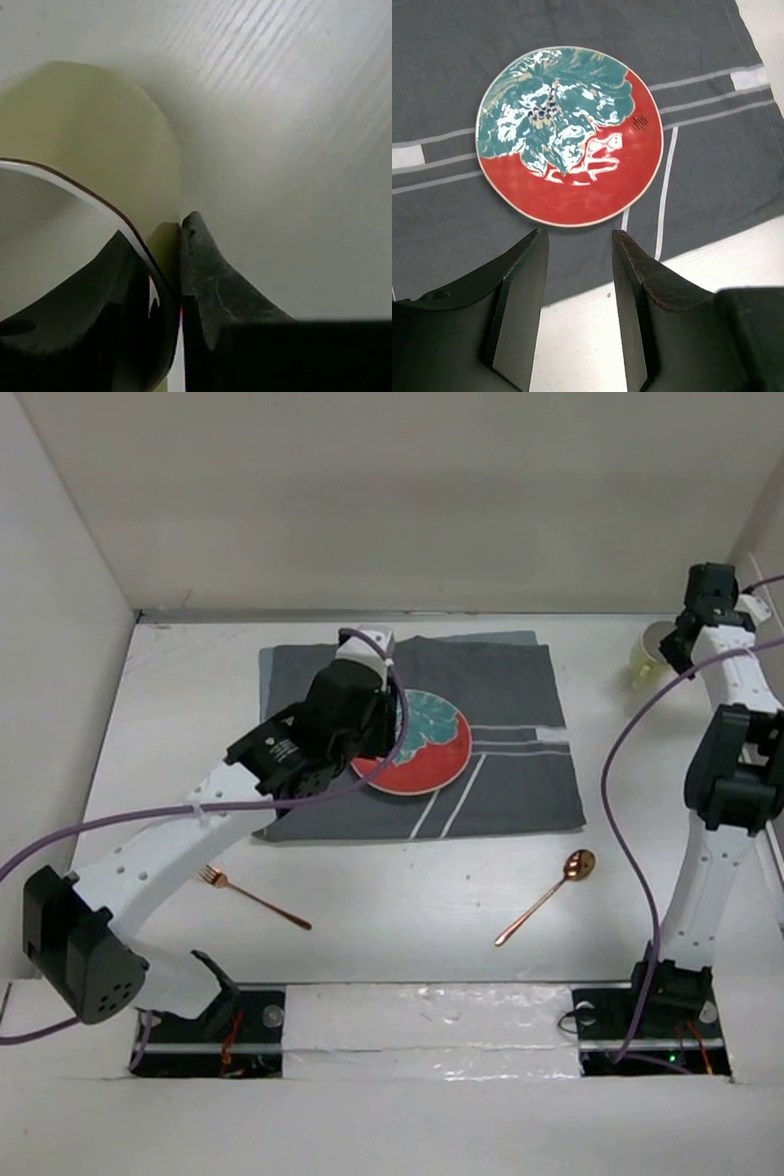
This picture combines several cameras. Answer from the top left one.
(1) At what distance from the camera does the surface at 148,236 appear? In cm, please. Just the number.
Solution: 11.9
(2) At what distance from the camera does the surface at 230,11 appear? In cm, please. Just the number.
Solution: 21.6
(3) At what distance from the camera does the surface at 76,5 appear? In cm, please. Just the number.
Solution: 23.0
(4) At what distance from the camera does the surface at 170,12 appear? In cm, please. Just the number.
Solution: 22.1
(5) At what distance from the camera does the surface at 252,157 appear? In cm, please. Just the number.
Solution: 22.8
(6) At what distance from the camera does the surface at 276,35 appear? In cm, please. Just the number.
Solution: 21.4
